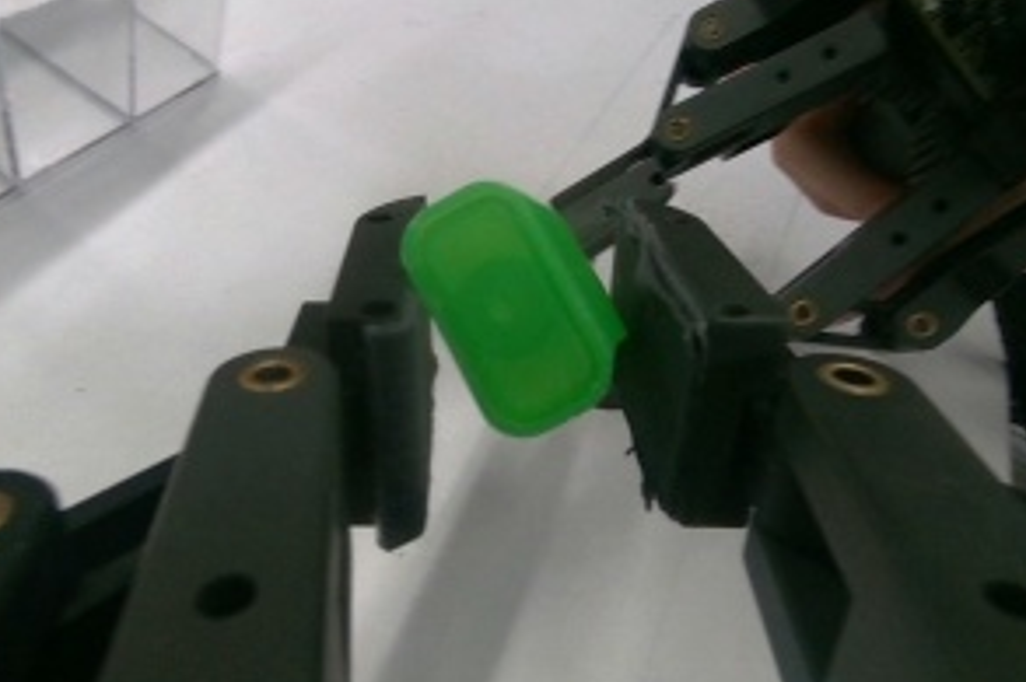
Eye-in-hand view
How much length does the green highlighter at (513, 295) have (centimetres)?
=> 3.0 cm.
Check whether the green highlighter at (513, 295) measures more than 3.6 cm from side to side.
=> No.
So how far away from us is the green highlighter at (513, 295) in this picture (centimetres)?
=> 9.1 cm.
